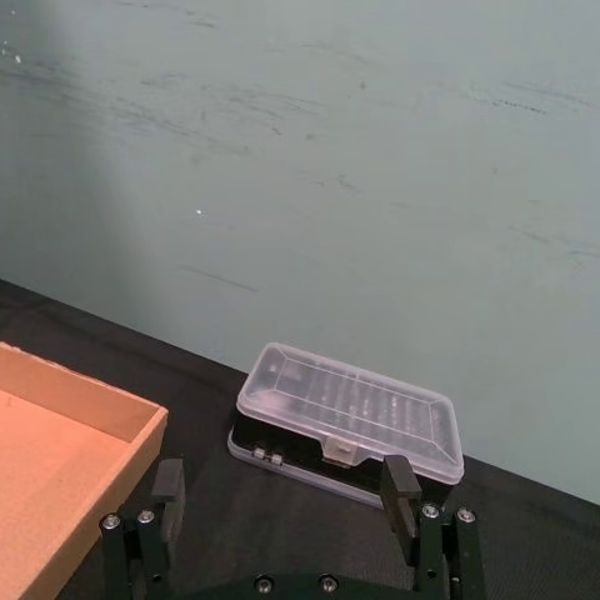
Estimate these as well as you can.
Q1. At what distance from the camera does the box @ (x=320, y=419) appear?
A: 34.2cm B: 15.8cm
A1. A

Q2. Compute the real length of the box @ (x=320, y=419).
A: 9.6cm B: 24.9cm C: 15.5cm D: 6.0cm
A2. C

